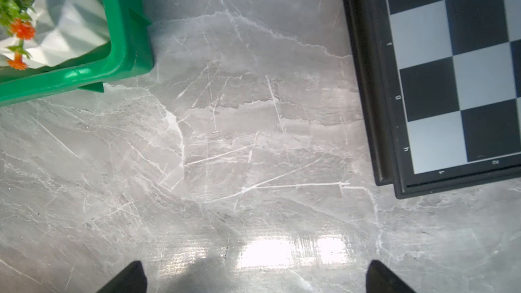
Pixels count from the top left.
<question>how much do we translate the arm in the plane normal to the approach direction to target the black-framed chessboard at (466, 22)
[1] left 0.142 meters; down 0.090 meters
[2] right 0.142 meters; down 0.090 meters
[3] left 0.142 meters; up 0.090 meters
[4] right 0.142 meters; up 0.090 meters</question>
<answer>4</answer>
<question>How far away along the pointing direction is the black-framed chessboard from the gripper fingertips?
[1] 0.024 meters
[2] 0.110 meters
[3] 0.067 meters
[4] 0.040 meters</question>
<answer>2</answer>
